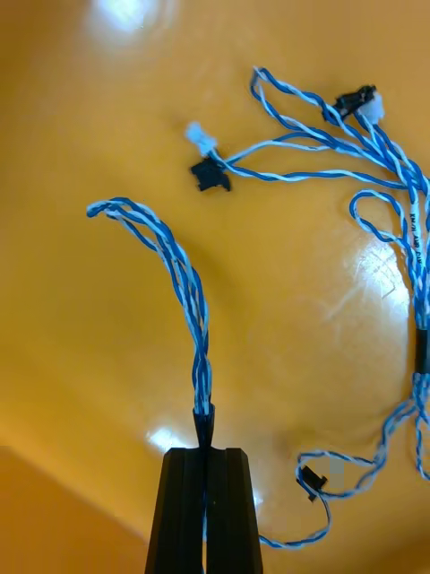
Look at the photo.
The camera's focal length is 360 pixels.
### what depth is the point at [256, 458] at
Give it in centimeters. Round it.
16 cm

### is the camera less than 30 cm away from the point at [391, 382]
yep

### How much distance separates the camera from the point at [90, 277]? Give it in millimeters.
134 mm

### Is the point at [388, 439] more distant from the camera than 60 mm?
yep

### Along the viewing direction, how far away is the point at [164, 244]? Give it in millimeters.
128 mm

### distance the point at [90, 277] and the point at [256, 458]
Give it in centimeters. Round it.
11 cm

